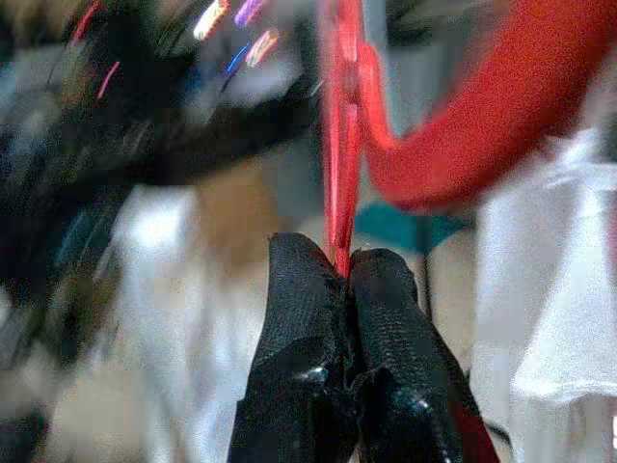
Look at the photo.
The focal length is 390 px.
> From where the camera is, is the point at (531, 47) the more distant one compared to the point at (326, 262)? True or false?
false
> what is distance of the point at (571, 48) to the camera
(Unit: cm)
6.3
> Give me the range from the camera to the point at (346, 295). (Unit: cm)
7.3
